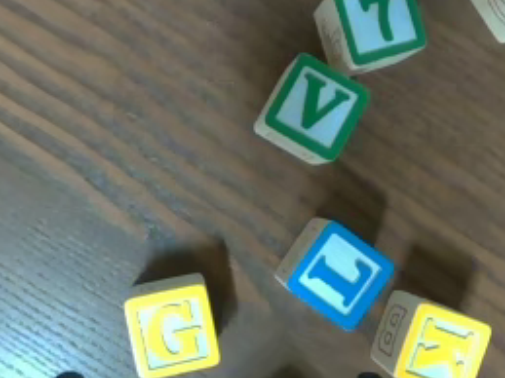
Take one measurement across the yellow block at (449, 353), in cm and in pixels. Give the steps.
Physical span ≈ 2.9 cm
Endpoints: (405, 338), (479, 364)
Apparent span = √((479 - 405)² + (364 - 338)²) = 78 px
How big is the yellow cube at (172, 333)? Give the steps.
Physical span ≈ 3.3 cm
Endpoints: (161, 280), (180, 372)
Apparent span = √((180 - 161)² + (372 - 280)²) = 94 px
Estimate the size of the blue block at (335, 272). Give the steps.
Physical span ≈ 3.2 cm
Endpoints: (306, 252), (376, 301)
Apparent span = √((376 - 306)² + (301 - 252)²) = 85 px
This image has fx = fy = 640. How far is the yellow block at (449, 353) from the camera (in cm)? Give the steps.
Depth = focal length · physical span / apparent span = 640 · 2.9 / 78 = 23.8 cm
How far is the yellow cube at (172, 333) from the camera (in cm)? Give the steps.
Depth = focal length · physical span / apparent span = 640 · 3.3 / 94 = 22.5 cm
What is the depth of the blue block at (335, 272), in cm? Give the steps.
Depth = focal length · physical span / apparent span = 640 · 3.2 / 85 = 24.1 cm
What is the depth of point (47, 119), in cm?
25.4
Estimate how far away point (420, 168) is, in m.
0.263
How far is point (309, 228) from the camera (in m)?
0.247
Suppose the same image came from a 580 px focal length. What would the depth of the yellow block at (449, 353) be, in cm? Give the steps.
Depth = focal length · physical span / apparent span = 580 · 2.9 / 78 = 21.6 cm
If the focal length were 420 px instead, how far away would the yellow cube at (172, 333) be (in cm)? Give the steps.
Depth = focal length · physical span / apparent span = 420 · 3.3 / 94 = 14.7 cm
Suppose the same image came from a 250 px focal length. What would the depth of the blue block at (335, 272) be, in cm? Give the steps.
Depth = focal length · physical span / apparent span = 250 · 3.2 / 85 = 9.4 cm
